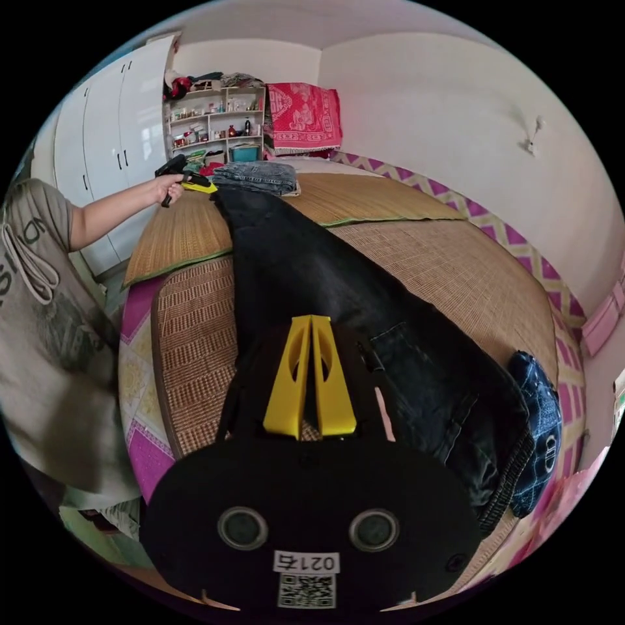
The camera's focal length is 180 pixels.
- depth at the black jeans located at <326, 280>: 48.5 centimetres
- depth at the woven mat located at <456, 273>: 65.0 centimetres
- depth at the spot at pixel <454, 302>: 52.8 centimetres
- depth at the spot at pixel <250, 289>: 44.5 centimetres
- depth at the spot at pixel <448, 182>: 141.1 centimetres
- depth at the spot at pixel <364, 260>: 54.5 centimetres
